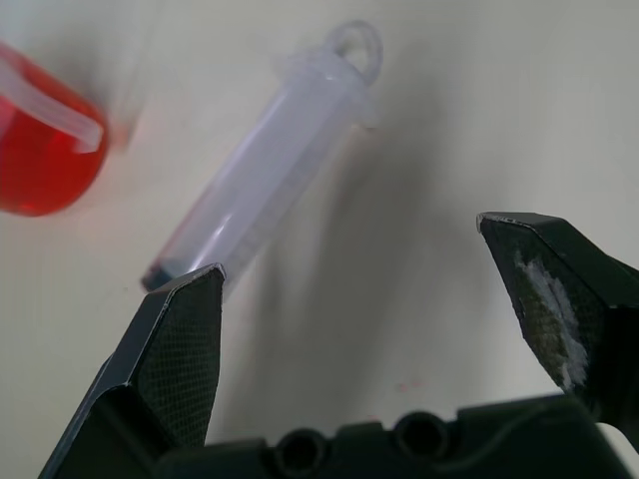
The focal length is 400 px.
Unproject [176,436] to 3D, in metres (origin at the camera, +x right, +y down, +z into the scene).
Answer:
(-0.023, 0.033, 0.066)

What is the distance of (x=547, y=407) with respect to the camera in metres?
0.048

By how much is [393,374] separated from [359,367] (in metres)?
0.014

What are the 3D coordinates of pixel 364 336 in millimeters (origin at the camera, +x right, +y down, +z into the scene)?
(21, 40, 162)

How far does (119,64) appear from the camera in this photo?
245 mm

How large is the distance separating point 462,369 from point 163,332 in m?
0.116

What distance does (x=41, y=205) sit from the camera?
225 mm

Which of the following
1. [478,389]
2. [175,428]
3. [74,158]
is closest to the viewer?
[175,428]

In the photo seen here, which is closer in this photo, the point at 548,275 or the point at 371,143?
the point at 548,275

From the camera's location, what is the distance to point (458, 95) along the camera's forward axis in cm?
18.0

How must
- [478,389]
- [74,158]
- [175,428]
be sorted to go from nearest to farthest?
[175,428] → [478,389] → [74,158]

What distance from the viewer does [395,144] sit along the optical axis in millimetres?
180

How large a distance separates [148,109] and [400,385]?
0.666 feet

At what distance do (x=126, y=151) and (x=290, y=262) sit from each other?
12.6cm

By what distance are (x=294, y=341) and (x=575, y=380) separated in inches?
4.61

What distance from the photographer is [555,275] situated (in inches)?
2.74

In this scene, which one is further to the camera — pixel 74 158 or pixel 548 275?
pixel 74 158

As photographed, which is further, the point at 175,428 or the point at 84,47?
the point at 84,47

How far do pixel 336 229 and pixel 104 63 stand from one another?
19.2 centimetres

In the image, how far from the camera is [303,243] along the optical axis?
0.587 feet

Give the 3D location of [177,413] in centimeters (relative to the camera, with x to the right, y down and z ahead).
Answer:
(-2.4, 3.0, 6.8)

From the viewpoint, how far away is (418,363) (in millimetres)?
152

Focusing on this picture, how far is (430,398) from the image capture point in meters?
0.147
